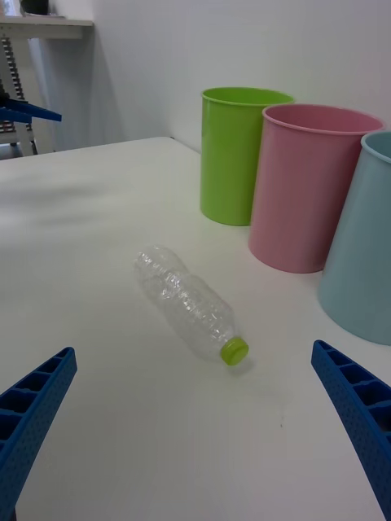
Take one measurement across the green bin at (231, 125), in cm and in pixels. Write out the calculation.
True size ≈ 26.6 cm
Edge pixels: (246, 225), (248, 88)
Size in the image = √((248 − 246)² + (225 − 88)²) = 137 px
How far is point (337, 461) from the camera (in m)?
0.295
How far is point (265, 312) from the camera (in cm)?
44.7
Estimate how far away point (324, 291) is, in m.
0.448
